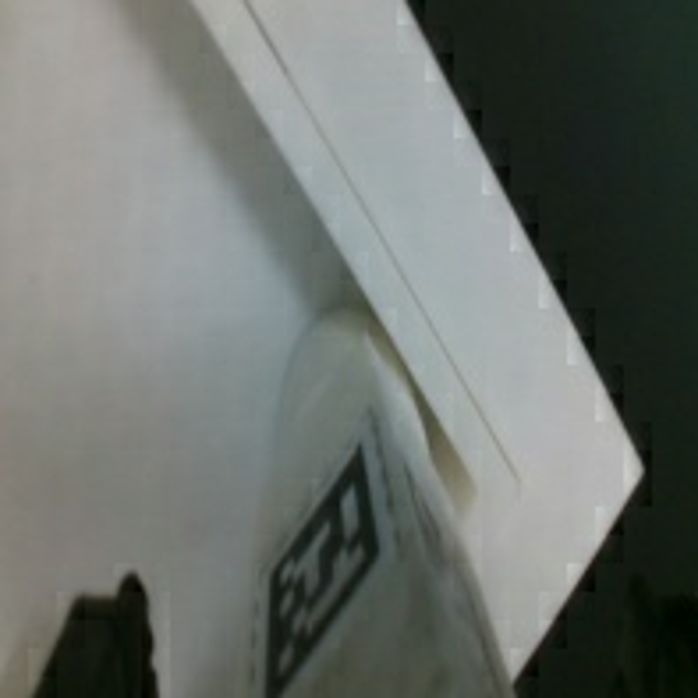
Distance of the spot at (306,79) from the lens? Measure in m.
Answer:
Around 0.103 metres
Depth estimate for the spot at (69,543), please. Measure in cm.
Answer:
Around 14.5 centimetres
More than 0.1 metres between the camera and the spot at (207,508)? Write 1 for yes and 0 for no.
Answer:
1
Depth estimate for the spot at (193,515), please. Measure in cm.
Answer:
Around 14.5 centimetres
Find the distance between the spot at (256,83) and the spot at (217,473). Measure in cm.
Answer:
Around 6.4 centimetres
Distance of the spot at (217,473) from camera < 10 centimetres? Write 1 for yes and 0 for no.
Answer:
0
